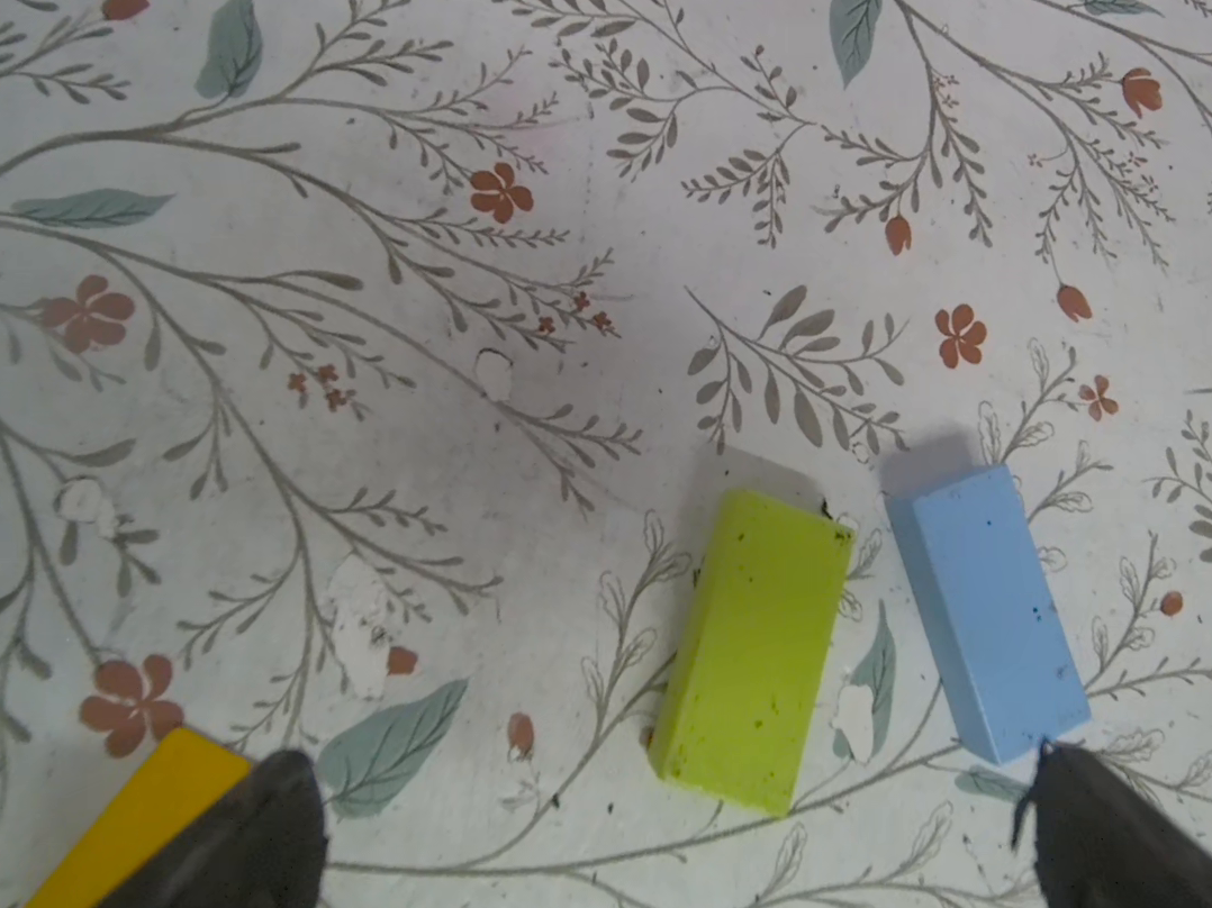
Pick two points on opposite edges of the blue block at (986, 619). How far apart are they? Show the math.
Actual size ~ 3.2 cm
Endpoints: (927, 639), (1052, 597)
Apparent size = sqrt((1052 - 927)**2 + (639 - 597)**2) = 132 px
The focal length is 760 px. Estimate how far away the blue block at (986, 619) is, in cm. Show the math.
Distance = focal length * actual size / apparent size = 760 * 3.2 / 132 = 18.4 cm
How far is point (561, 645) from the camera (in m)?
0.17
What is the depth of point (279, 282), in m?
0.17
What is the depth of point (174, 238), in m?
0.17
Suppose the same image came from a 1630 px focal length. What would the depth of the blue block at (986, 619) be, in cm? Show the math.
Distance = focal length * actual size / apparent size = 1630 * 3.2 / 132 = 39.5 cm
